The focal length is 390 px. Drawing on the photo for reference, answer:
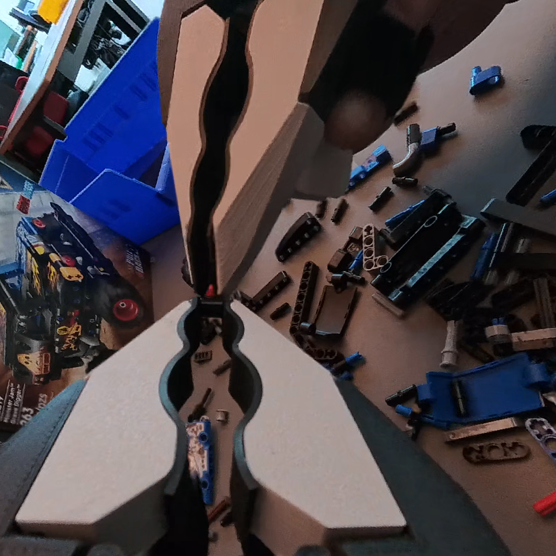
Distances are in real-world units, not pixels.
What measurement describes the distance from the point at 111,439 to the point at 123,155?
63.3cm

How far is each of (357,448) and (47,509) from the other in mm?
58

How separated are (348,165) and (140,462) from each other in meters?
0.146

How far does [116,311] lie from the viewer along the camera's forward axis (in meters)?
0.353

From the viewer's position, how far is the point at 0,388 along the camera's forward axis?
0.720ft

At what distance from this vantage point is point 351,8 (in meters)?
0.123

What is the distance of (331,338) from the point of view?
0.828 feet

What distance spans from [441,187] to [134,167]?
49.7 centimetres

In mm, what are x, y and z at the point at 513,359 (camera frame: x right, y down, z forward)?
(96, 37, 181)

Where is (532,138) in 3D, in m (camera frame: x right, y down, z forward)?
(0.120, -0.063, 0.232)

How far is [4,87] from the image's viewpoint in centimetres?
269.5

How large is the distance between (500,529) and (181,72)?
0.712 ft

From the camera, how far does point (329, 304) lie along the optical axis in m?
0.264

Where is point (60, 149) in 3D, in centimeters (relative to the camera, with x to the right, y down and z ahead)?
(-35.2, -20.0, 61.9)

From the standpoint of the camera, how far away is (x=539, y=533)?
0.504 ft

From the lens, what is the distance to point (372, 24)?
0.469 ft

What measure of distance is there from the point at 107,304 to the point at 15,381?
125mm

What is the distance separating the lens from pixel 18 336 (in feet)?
0.827
